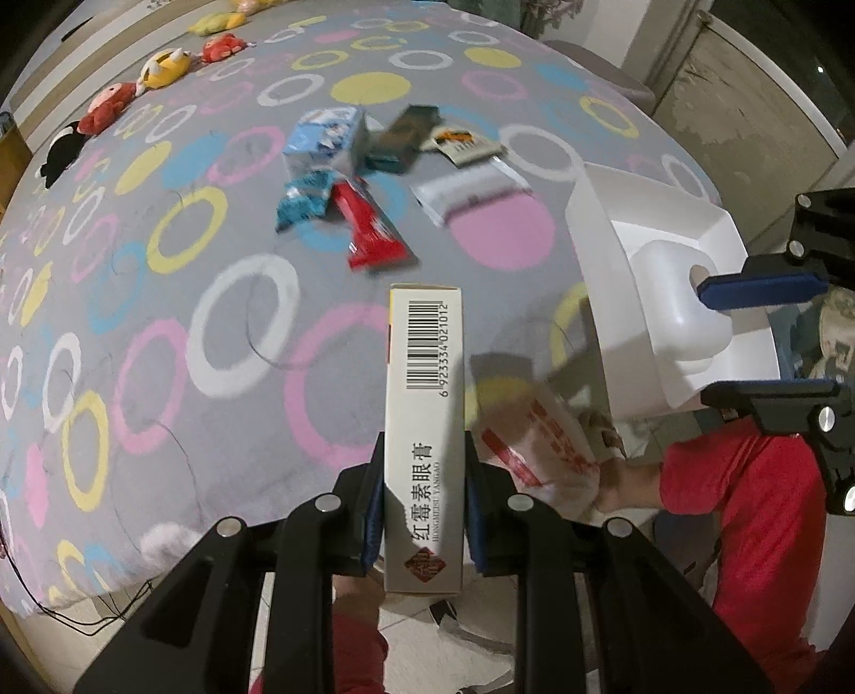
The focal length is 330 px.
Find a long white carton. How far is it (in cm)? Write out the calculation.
Pixel: (425, 427)
Opposite edges: (384, 439), (464, 442)
Size in the image = √((464 - 384)² + (442 - 439)²) = 80 px
Actual size ≈ 2.3 cm
Distance = focal length · actual size / size in the image = 330 · 2.3 / 80 = 9.5 cm
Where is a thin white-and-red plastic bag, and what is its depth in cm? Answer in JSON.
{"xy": [540, 454], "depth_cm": 55.5}
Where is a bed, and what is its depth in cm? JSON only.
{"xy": [161, 321], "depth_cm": 21.2}
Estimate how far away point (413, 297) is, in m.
0.105
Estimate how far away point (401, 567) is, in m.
0.083
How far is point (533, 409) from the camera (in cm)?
51.5
